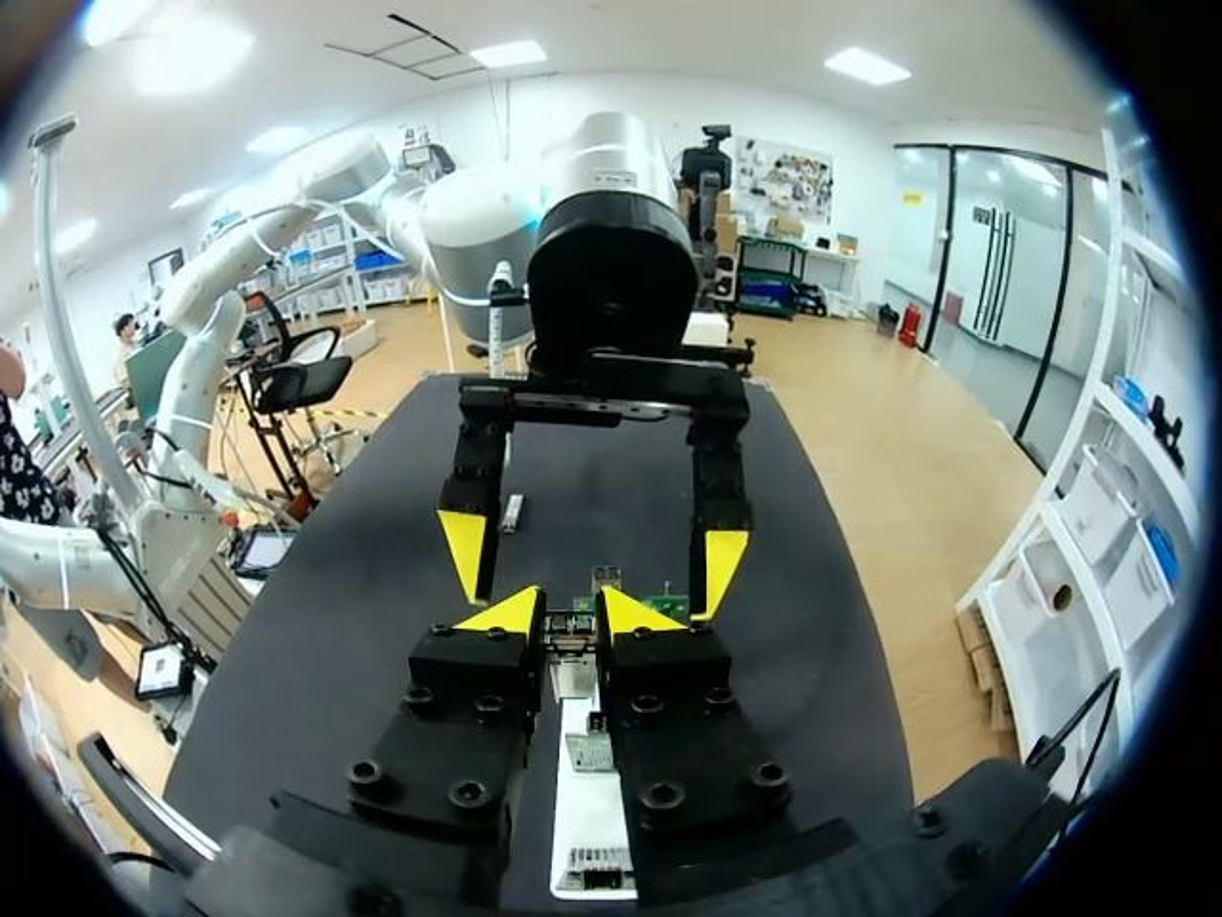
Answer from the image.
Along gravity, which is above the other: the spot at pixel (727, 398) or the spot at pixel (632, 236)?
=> It's the spot at pixel (632, 236).
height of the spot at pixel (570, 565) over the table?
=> It's 0.0 cm up.
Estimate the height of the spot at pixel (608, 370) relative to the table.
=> It's 25.3 cm up.
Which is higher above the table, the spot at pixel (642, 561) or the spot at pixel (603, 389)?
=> The spot at pixel (603, 389) is higher.
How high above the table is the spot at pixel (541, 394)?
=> It's 24.2 cm up.
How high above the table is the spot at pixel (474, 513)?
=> It's 22.0 cm up.
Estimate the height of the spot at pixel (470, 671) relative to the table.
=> It's 25.2 cm up.
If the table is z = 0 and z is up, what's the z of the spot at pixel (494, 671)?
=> Its height is 25.2 cm.
